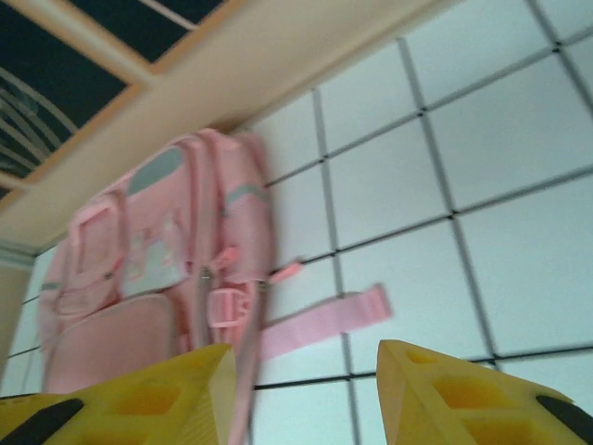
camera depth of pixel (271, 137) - 422 mm
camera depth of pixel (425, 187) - 286 mm
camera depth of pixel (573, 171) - 229 mm
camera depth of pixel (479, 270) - 243 mm
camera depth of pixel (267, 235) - 348 mm
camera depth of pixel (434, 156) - 291 mm
